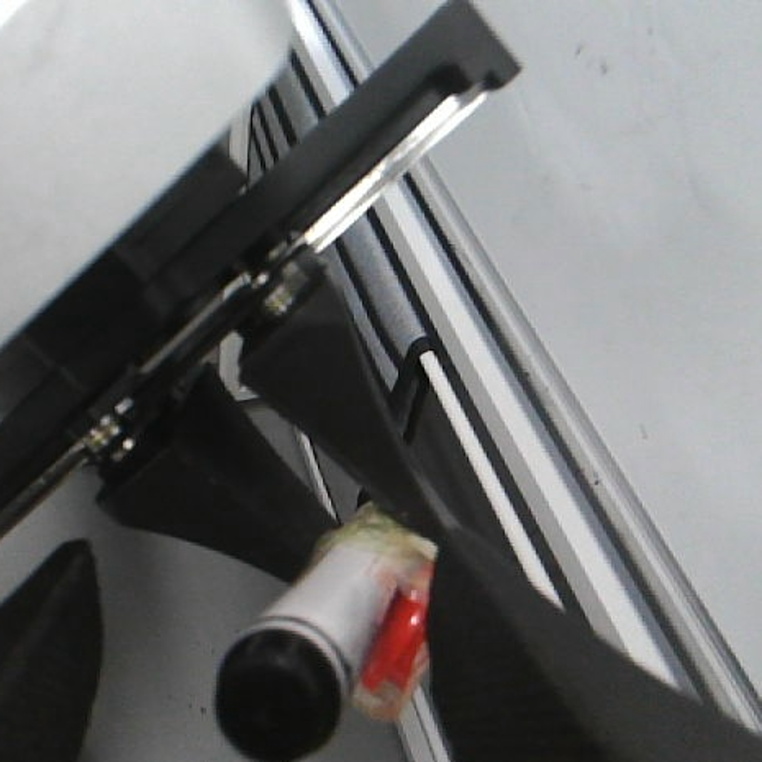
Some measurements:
Question: Could you estimate how far the black cap is from the fingertips of the gripper? Report lengths in m. Digits only.
Answer: 0.023

